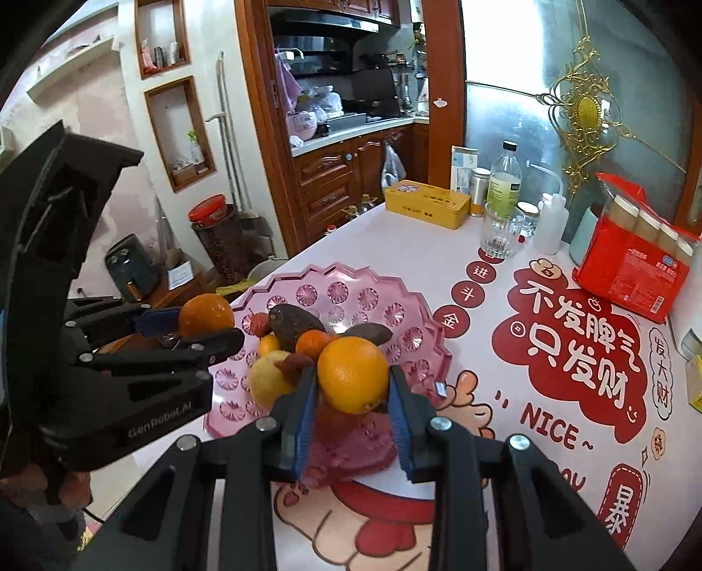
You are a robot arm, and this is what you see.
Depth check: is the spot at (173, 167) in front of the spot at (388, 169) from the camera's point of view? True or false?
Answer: True
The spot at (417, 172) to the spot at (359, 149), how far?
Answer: 0.76 meters
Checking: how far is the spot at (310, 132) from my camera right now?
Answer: 1.19 meters
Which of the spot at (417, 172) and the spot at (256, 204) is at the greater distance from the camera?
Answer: The spot at (417, 172)
